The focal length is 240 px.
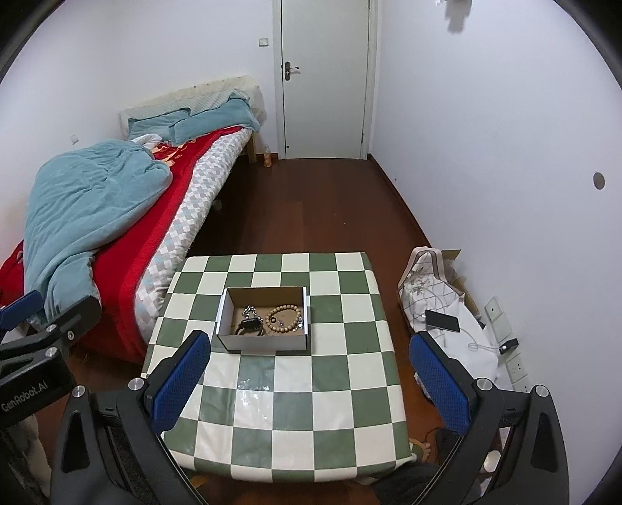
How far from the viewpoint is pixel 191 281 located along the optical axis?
24.01 inches

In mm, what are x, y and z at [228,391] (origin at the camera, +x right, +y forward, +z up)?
(-162, 410, -255)

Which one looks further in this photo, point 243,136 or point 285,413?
point 243,136

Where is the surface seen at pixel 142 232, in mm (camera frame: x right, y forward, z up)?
(-587, 691, 111)

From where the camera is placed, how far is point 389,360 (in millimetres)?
461

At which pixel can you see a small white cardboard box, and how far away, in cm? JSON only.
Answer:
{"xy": [264, 342], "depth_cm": 44.9}

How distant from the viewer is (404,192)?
1608 mm

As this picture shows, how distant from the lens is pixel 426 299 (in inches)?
33.60

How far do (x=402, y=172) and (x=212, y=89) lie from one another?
6.072ft

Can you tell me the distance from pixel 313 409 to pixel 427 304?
0.644 meters

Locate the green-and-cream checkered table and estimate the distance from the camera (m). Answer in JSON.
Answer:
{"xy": [287, 403], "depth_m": 0.400}

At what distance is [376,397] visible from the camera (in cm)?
40.6

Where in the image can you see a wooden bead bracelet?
(284,317)

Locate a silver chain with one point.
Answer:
(248, 309)

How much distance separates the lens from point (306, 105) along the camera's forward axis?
74.93 inches

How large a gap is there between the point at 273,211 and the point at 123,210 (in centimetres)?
104.9

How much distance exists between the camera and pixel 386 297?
1115mm

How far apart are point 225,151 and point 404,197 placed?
1.269 meters

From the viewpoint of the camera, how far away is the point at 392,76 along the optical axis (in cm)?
138.4

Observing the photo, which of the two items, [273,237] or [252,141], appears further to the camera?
[252,141]

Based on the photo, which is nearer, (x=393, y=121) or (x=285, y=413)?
(x=285, y=413)
